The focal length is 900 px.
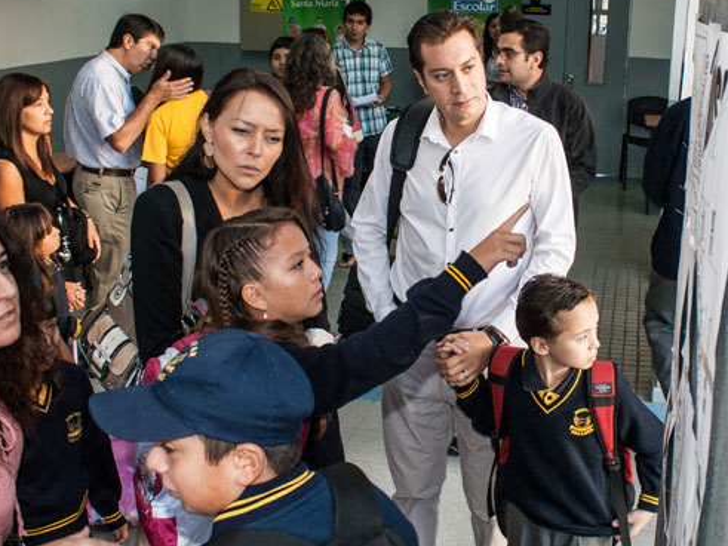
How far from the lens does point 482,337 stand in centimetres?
249

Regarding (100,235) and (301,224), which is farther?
(100,235)

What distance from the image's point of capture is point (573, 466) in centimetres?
238

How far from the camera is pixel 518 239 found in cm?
209

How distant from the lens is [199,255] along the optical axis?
2.49m

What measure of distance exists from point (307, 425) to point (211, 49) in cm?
1211

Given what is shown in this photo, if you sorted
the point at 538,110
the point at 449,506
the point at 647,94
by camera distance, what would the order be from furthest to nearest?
the point at 647,94
the point at 538,110
the point at 449,506

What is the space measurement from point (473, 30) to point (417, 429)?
127 cm

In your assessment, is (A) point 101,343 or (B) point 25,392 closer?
(B) point 25,392

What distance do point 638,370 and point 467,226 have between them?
2.74m

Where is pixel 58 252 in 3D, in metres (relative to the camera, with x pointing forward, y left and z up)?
(4.51, 1.47, 0.10)

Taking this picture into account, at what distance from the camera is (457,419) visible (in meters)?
2.88

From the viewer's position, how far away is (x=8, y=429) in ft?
6.91

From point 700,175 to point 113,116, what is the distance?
5.20 m

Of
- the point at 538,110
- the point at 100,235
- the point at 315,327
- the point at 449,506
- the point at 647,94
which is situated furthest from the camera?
the point at 647,94

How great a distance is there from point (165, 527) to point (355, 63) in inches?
285

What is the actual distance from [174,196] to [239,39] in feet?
37.1

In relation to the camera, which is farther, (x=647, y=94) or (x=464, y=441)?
(x=647, y=94)

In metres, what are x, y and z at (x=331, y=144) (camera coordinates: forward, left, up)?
(5.43, 0.19, 0.77)

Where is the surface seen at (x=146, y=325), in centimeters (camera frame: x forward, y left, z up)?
(253, 59, -14)

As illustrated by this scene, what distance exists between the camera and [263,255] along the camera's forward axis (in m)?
2.24

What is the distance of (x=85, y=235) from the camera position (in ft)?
15.4

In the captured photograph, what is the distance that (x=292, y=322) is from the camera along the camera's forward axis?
2315 mm
